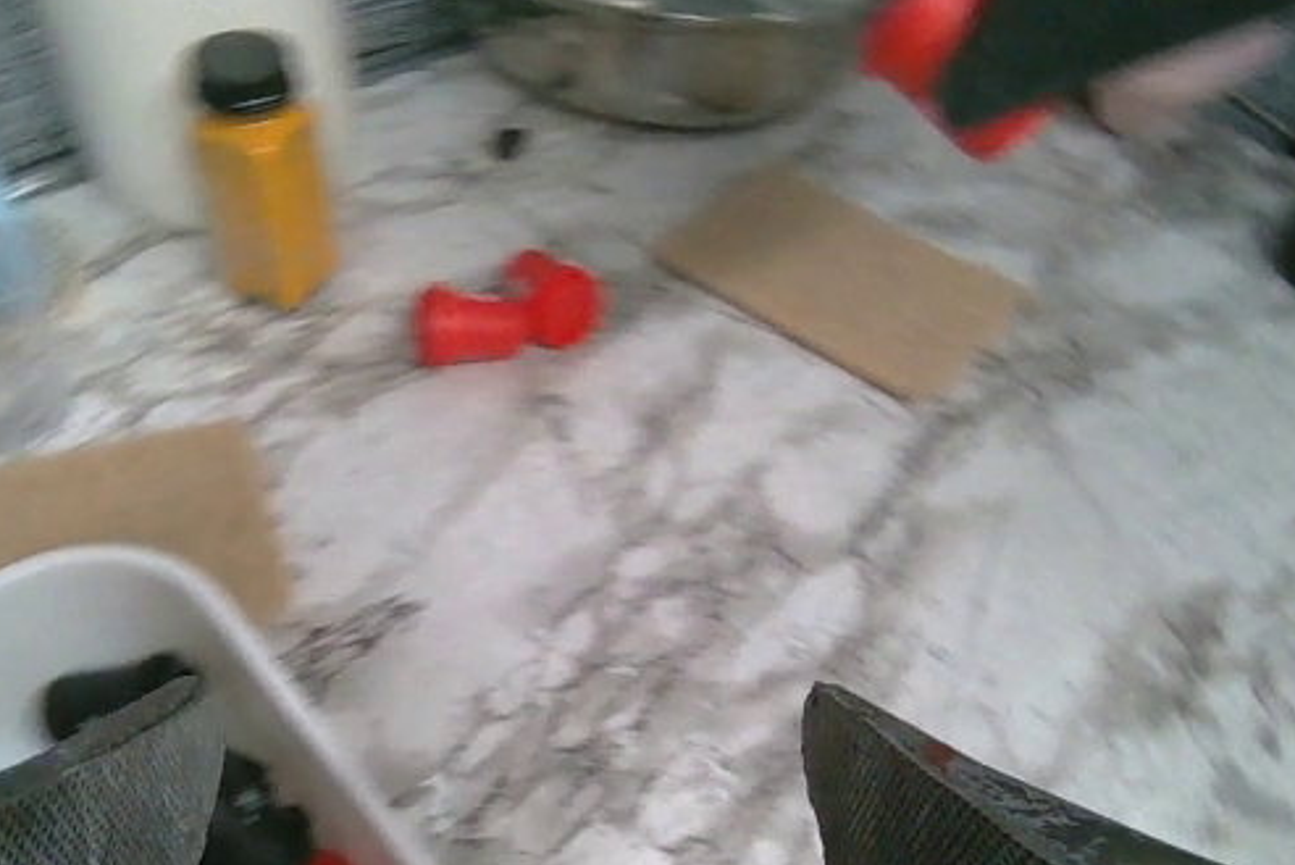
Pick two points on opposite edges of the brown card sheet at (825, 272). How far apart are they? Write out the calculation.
Physical size ≈ 14.8 cm
Edges: (702, 210), (978, 350)
Size in the image = √((978 − 702)² + (350 − 210)²) = 309 px
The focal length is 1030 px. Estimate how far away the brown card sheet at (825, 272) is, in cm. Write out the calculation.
Distance = focal length × physical size / size in the image = 1030 × 14.8 / 309 = 49.3 cm
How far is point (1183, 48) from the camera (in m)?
0.219
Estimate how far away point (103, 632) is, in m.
0.321
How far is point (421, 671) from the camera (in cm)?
35.7
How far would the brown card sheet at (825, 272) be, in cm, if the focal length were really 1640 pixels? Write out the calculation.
Distance = focal length × physical size / size in the image = 1640 × 14.8 / 309 = 78.6 cm
